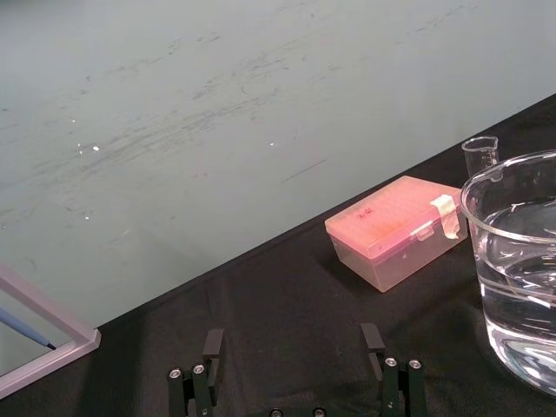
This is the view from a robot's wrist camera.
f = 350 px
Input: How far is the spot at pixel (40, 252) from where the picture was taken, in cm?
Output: The spot at pixel (40, 252) has a depth from the camera of 60.4 cm.
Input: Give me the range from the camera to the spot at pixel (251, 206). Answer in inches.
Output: The camera is separated from the spot at pixel (251, 206) by 28.1 in.
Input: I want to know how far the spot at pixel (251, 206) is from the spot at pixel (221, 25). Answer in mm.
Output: The distance separating the spot at pixel (251, 206) and the spot at pixel (221, 25) is roughly 336 mm.
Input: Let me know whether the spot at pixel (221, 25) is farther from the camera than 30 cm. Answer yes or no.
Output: Yes
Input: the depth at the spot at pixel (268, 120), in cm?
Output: The spot at pixel (268, 120) lies at roughly 66.2 cm from the camera.
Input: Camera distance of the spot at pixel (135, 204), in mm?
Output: Along the camera's viewing axis, the spot at pixel (135, 204) is 631 mm out.
